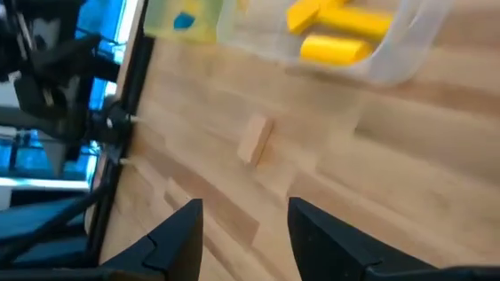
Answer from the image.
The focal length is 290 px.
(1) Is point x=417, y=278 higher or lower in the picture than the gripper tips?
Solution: lower
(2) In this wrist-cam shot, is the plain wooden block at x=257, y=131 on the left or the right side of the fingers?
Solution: right
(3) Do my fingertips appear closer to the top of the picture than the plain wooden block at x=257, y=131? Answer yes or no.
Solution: no
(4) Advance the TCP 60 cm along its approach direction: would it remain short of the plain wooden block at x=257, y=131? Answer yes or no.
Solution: no
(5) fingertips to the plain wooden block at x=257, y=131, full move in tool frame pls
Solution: right by 3.5 cm, down by 3.6 cm, forward by 24.9 cm
